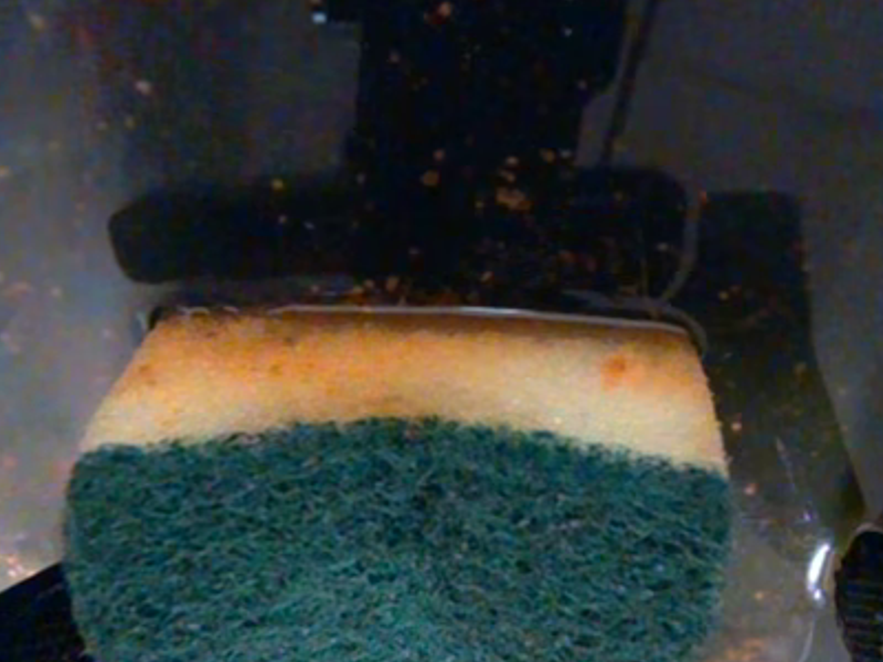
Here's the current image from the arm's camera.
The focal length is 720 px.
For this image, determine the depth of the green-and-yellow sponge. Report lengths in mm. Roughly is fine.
Relative to the camera, the green-and-yellow sponge sits at a depth of 62 millimeters.
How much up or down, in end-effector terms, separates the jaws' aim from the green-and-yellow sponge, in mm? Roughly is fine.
From the hand camera's perspective, the green-and-yellow sponge is offset from the gripper centerline by 30 millimeters up.
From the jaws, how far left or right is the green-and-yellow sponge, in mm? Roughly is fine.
Measured left/right from the fingertips, the green-and-yellow sponge sits 7 millimeters left.
